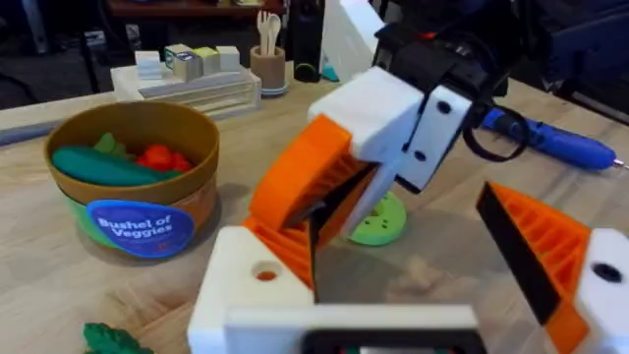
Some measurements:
In this picture, how far from the camera is the spot at (135,218) in cm? Number only. 27.9
closer one? the spot at (416,86) / the spot at (164,287) spot at (416,86)
Is the spot at (352,126) at a shallower depth than the spot at (47,147)? Yes
Distance of the spot at (512,280) from the lens in cm? Number only. 37.1
Tell me how far into the scene the spot at (185,242) sits, measured from the camera. I need it in cm. Number only. 32.8
Determine the distance from the spot at (164,287) to the spot at (512,280). I need it in cm. Number only. 34.2
